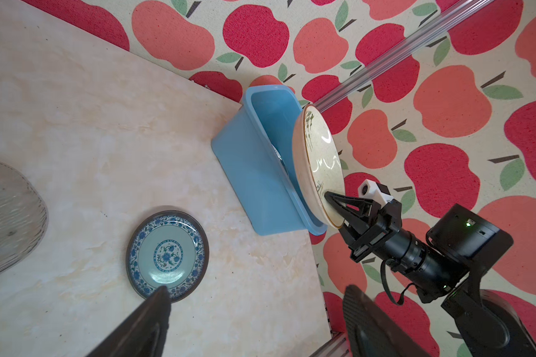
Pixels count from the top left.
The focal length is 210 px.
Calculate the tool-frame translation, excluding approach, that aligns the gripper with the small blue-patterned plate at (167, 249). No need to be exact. Shift 17 centimeters left and 21 centimeters down.
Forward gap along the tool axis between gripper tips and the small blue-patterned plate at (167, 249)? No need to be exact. 24 centimeters in the pointing direction.
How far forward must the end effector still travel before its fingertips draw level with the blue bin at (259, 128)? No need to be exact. Roughly 36 centimeters.
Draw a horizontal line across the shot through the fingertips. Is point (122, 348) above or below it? In the shot, point (122, 348) is below the fingertips.
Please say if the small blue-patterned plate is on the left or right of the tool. Left, no doubt.
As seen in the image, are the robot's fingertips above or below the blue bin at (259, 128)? The robot's fingertips appear below the blue bin at (259, 128) in the image.
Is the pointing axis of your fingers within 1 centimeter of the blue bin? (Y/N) N.
